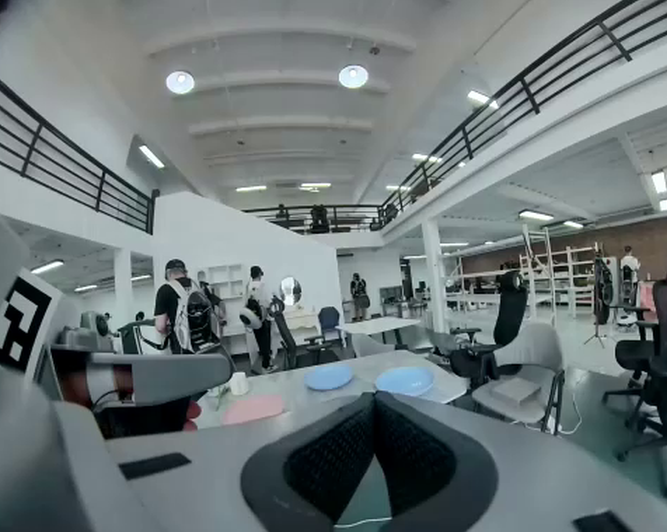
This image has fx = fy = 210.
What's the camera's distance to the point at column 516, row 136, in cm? About 174.6 centimeters from the camera.
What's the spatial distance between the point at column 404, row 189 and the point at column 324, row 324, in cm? Best guess: 417.1 centimeters.
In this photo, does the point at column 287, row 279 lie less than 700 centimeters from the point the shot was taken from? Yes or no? Yes.
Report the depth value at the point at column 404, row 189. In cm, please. The point at column 404, row 189 sits about 555.0 centimeters away.
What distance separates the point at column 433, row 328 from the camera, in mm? Somewhere near 4078 millimeters.
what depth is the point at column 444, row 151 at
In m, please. Close to 3.527 meters.
